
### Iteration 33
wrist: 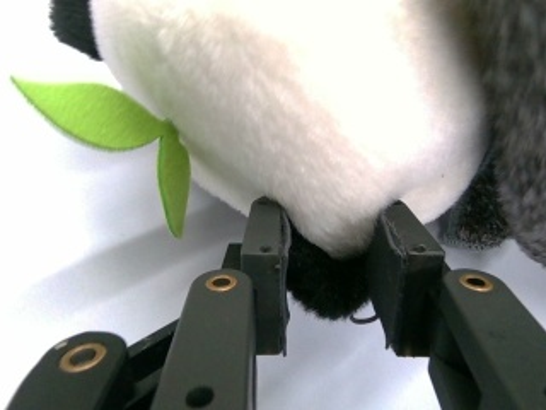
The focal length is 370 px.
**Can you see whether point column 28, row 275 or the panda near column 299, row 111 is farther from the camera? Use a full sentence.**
Between point column 28, row 275 and the panda near column 299, row 111, the greater distance from the camera belongs to point column 28, row 275.


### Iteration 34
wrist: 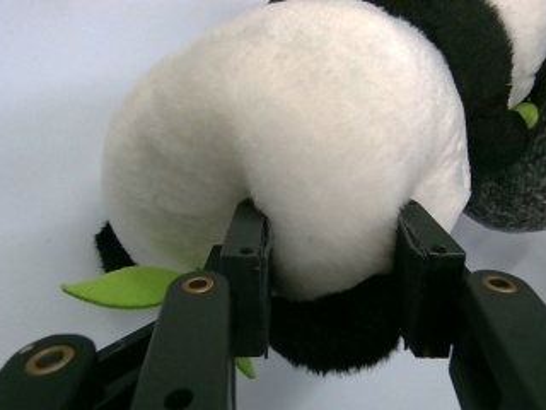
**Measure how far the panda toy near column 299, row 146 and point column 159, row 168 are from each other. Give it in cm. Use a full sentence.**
From the panda toy near column 299, row 146 to point column 159, row 168 it is 4.2 cm.

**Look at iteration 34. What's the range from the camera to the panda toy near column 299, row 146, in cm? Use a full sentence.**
Relative to the camera, the panda toy near column 299, row 146 sits at a depth of 8.3 cm.

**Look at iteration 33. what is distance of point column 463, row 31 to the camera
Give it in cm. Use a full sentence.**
The z-distance from the camera to point column 463, row 31 is 10.4 cm.

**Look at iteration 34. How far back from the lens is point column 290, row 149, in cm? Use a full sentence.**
The distance between the lens and point column 290, row 149 is 8.3 cm.

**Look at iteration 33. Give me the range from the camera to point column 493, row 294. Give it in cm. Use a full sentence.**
The distance from the camera to point column 493, row 294 is 6.4 cm.

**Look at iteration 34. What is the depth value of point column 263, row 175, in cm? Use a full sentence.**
The camera sees point column 263, row 175 at a depth of 8.7 cm.

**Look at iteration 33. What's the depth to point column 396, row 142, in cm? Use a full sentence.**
As far as I can tell, point column 396, row 142 is 8.3 cm from the camera.

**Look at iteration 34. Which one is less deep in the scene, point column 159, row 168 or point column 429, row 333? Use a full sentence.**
Of point column 159, row 168 and point column 429, row 333, the camera is closer to point column 429, row 333.

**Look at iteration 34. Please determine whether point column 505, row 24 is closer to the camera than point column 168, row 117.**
nope

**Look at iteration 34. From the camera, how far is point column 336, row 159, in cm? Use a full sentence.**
Measured from the camera, point column 336, row 159 is 8.2 cm away.

